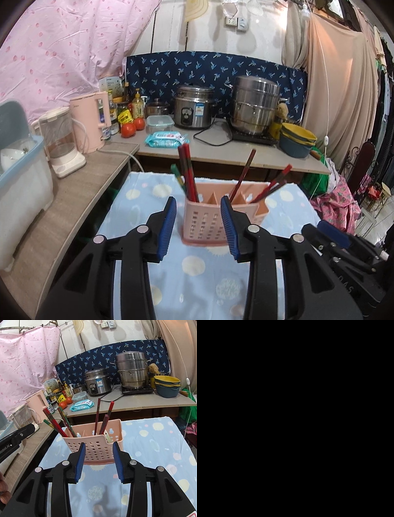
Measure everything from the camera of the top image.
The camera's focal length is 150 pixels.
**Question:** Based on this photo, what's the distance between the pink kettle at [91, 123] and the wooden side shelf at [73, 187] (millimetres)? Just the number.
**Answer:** 279

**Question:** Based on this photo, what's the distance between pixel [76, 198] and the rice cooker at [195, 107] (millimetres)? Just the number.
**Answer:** 726

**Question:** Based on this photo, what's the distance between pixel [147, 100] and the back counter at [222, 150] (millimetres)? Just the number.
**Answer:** 812

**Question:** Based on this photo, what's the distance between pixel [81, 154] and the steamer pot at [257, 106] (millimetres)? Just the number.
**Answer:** 843

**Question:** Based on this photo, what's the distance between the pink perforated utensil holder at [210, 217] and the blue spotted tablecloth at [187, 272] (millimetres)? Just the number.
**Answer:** 134

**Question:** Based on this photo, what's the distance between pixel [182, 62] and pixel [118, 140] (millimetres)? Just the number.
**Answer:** 702

